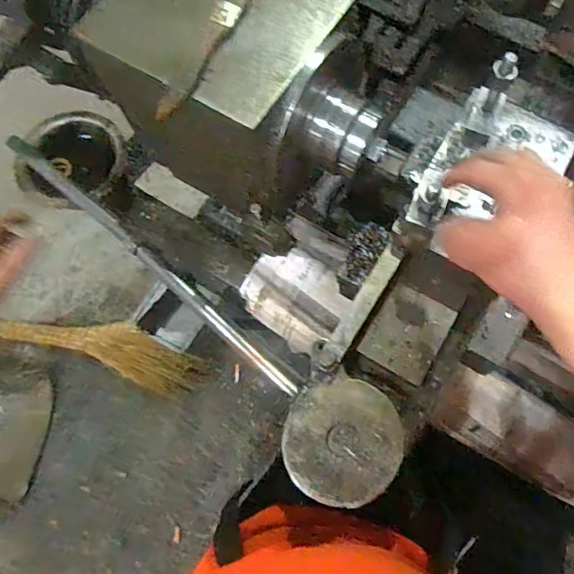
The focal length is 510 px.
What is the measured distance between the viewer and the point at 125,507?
1257 millimetres

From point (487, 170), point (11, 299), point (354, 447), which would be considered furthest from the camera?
point (11, 299)

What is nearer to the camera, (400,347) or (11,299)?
(400,347)

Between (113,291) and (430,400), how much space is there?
114.2 cm

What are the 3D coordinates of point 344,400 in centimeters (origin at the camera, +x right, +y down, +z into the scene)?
(5.2, 9.6, 42.9)

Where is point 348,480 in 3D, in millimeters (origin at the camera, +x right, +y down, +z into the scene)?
(53, 155, 409)

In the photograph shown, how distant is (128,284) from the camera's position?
142.2 centimetres

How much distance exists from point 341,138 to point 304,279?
23.6 cm

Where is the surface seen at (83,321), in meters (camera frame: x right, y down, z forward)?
(-0.518, 0.086, 1.407)

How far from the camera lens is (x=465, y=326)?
0.46m

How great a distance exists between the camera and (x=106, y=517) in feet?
4.12

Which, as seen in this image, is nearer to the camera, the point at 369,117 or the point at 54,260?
the point at 369,117

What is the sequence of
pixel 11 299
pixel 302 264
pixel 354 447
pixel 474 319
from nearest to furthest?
pixel 354 447 < pixel 474 319 < pixel 302 264 < pixel 11 299

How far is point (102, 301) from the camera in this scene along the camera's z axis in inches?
55.96

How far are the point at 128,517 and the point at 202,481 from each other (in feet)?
0.59

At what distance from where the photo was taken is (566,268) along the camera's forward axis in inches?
10.89

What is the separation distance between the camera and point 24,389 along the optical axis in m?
1.38

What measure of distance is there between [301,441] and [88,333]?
1.10m

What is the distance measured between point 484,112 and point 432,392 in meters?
0.27

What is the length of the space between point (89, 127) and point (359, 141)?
0.43 meters

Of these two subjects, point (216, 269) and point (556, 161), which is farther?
point (216, 269)

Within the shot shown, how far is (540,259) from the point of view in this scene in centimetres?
28.1

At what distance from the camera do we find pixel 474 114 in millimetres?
452
